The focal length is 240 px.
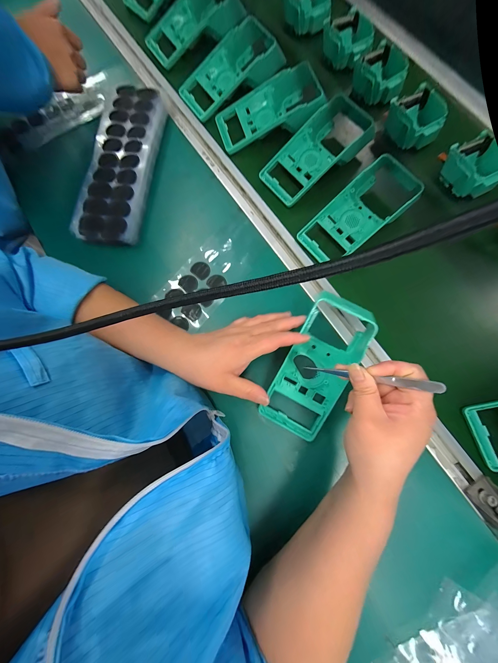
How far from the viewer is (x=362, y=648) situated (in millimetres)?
275

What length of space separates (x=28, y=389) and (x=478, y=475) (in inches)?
19.57

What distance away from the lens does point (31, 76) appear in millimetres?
299

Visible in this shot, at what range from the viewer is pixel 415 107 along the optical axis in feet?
1.32

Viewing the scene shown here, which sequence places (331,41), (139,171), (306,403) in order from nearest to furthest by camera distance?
(306,403) → (139,171) → (331,41)

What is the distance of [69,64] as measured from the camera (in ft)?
1.26

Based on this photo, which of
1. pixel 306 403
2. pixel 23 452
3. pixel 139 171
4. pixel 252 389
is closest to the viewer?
pixel 23 452

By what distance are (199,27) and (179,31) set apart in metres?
0.05

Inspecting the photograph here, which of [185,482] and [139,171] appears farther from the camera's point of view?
[139,171]

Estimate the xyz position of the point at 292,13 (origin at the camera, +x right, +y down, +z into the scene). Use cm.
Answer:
(8.2, -59.5, 44.4)

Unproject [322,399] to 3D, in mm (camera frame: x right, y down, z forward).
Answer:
(95, 89, 308)

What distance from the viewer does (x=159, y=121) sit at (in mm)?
398

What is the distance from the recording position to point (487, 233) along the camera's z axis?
391 mm

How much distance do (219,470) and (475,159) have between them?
0.58 metres

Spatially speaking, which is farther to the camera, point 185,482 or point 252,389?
point 252,389

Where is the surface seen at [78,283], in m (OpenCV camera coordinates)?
(-0.198, -0.056, 0.277)

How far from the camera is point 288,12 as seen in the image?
449 mm

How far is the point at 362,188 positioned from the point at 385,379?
1.075 feet

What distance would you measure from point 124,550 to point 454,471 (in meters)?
0.38

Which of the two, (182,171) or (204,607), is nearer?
(204,607)

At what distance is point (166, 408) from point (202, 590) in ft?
0.43

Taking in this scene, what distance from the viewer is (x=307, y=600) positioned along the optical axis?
21.1 centimetres

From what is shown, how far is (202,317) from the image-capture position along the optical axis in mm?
355
